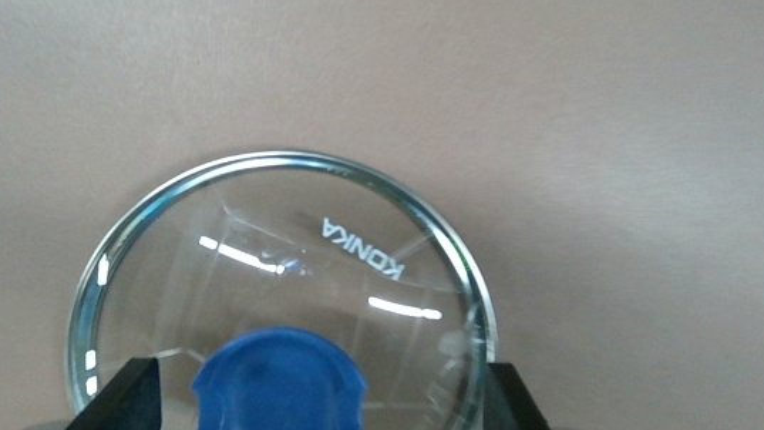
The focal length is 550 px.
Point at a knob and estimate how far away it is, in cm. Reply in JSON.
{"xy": [280, 415], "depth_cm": 18.1}
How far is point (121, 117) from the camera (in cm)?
21.5
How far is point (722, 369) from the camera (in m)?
0.25
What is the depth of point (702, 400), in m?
0.25
